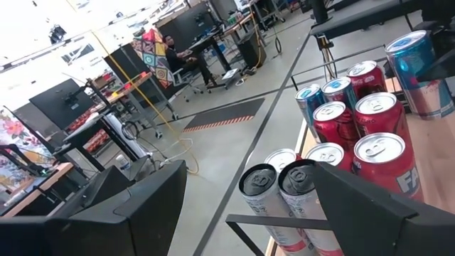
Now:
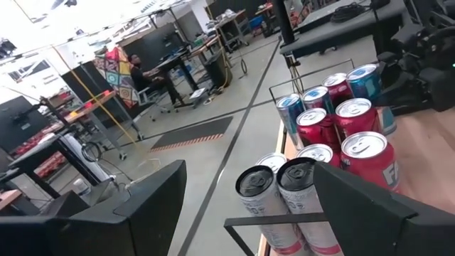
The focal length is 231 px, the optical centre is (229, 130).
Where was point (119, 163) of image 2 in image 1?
[155, 141]
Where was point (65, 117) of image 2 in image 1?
[107, 98]
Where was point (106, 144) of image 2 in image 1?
[144, 122]
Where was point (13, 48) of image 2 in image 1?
[64, 33]
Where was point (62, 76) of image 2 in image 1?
[104, 58]
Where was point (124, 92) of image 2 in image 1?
[160, 73]
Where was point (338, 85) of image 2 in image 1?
[365, 75]
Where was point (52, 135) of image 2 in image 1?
[97, 114]
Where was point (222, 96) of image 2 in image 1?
[255, 77]
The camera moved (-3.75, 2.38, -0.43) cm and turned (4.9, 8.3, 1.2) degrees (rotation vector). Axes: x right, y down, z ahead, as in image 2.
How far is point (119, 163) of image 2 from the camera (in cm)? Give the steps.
Match in image 1: (155, 141)
Lens distortion: small
Corrected for the turn = (155, 141) rotated by (-4.9, -8.3, -1.2) degrees = (116, 164)
Shift in x = 116 − 119 = -3 px, too small to triangulate
Estimated depth ≈ 385.2 cm
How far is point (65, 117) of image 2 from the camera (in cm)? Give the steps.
Match in image 1: (107, 98)
Lens distortion: small
Corrected for the turn = (107, 98) rotated by (-4.9, -8.3, -1.2) degrees = (61, 119)
Shift in x = 61 − 65 = -4 px, too small to triangulate
Estimated depth ≈ 352.2 cm
